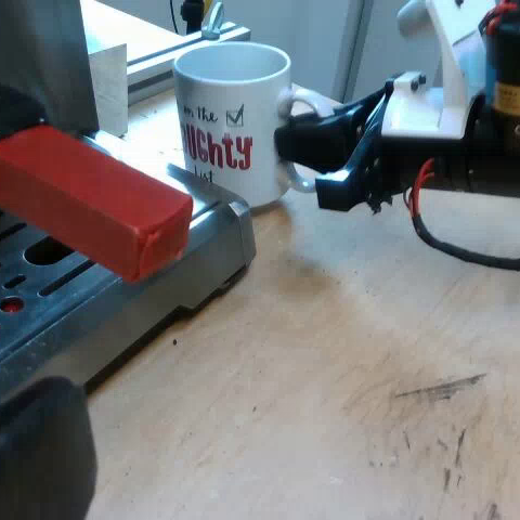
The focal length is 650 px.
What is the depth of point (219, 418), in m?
0.345
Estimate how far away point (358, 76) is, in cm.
142.2
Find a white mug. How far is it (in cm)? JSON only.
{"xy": [237, 94], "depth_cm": 42.3}
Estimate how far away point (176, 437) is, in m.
0.332
